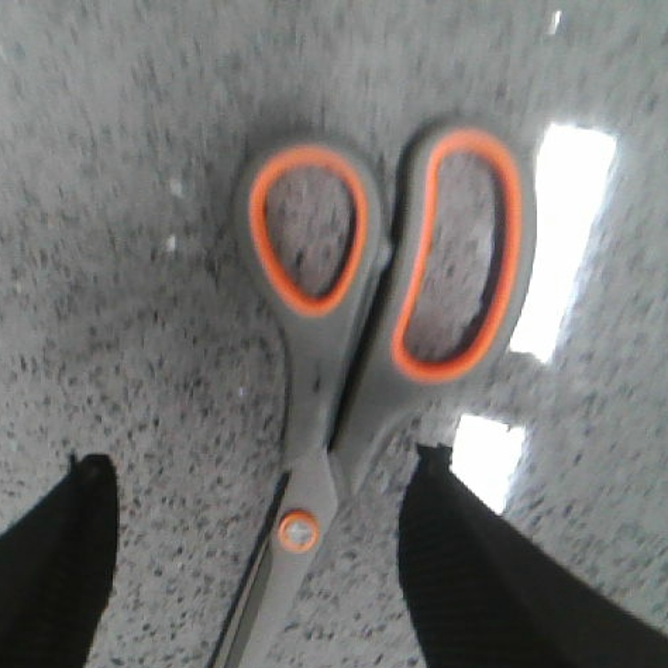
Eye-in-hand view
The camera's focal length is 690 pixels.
finger-to-scissors gap (millimetres): 77
